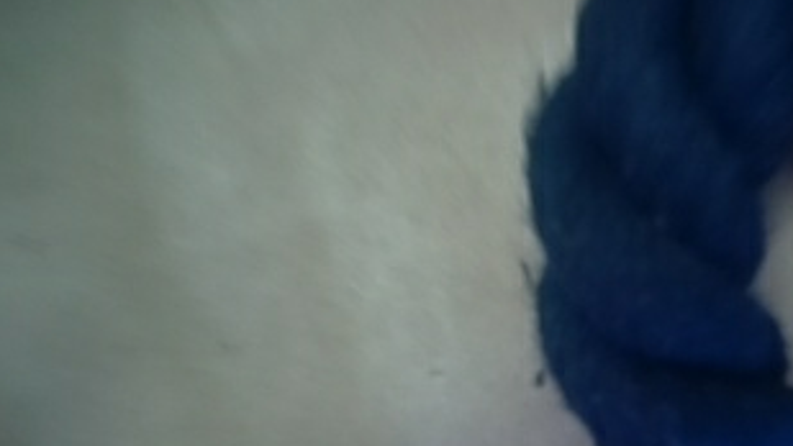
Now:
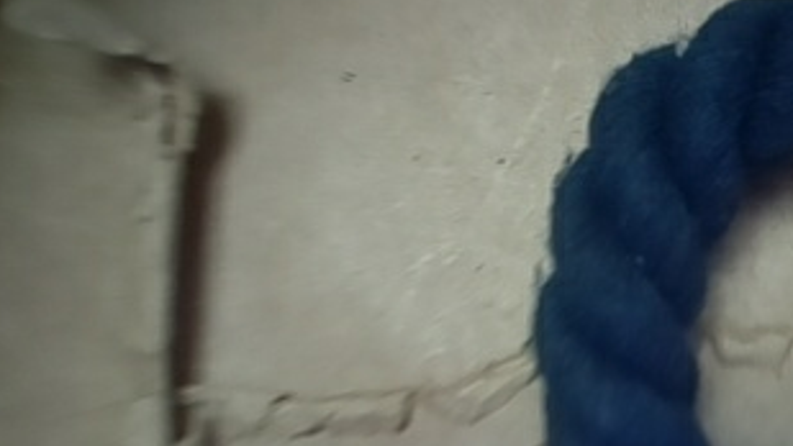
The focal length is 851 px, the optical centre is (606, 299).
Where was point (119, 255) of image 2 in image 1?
out of view
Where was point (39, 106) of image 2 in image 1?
out of view
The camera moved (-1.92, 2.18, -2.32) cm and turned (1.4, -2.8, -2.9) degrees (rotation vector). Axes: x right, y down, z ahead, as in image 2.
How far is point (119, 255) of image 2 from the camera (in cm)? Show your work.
In image 1: out of view, so can't triangulate
Depth by eye: about 9.9 cm
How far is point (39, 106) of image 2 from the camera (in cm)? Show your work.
In image 1: out of view, so can't triangulate
Depth by eye: about 10.1 cm
